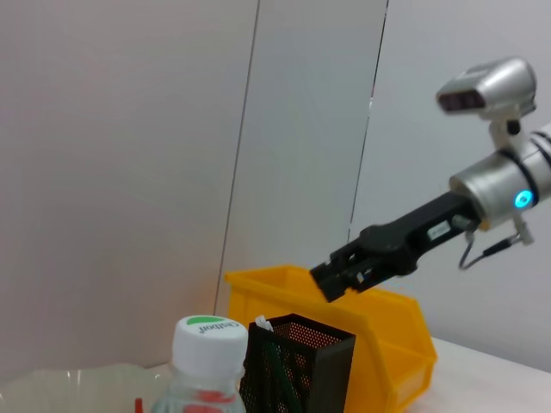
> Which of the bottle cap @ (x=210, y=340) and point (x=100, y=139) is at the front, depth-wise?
The bottle cap @ (x=210, y=340).
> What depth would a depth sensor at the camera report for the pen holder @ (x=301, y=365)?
It's roughly 43.0 centimeters from the lens.
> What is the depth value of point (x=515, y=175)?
The camera is 45.1 centimeters from point (x=515, y=175).
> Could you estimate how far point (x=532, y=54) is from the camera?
I'd say 88.8 centimeters.
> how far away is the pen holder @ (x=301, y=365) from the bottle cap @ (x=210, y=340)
About 23.3 centimeters apart.
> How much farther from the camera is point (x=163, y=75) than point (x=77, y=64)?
Around 8.1 centimeters, I think.
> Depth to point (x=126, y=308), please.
56.0 centimeters from the camera.
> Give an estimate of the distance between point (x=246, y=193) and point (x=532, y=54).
Roughly 56.0 centimeters.
